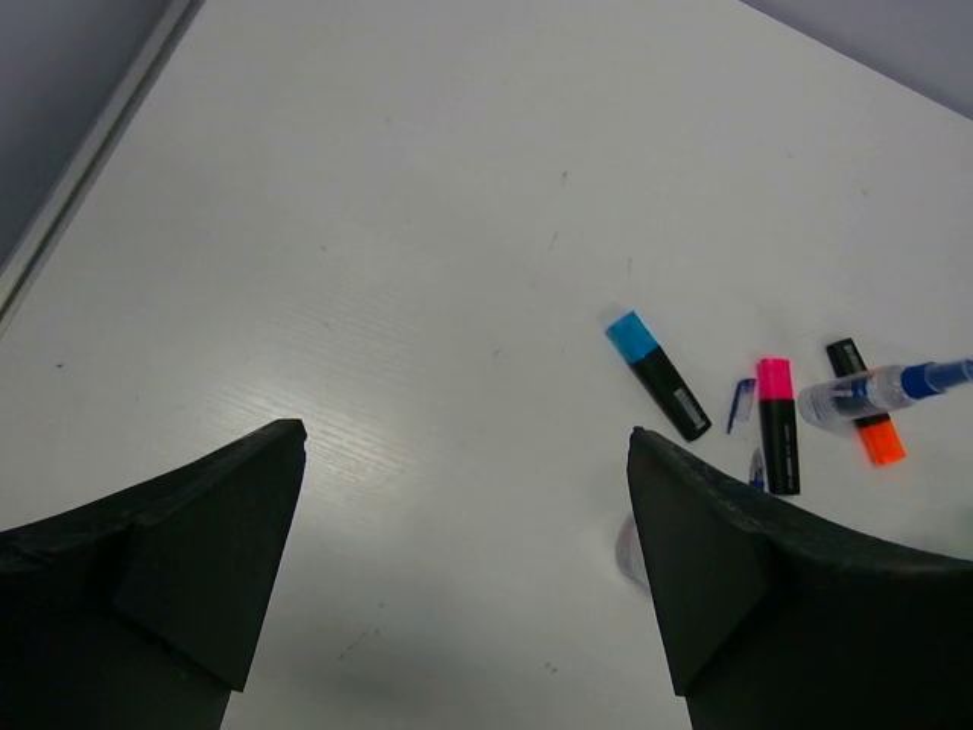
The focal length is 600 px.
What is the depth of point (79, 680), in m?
0.070
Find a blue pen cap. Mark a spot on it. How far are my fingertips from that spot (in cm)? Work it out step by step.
Where the fingertips would meet: at (462, 437), depth: about 14.9 cm
Blue pen cap: at (633, 341), depth: about 43.5 cm
Ahead = object depth - fingertip depth = 43.5 - 14.9 = 28.6 cm
Right of the fingertips: about 11.3 cm
Down from the fingertips: about -3.8 cm
Distance = sqrt(ahead^2 + right^2 + down^2) = sqrt(28.6^2 + 11.3^2 + (-3.8)^2) = 31.0 cm
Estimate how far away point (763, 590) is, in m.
0.076
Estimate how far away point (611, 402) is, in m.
0.438
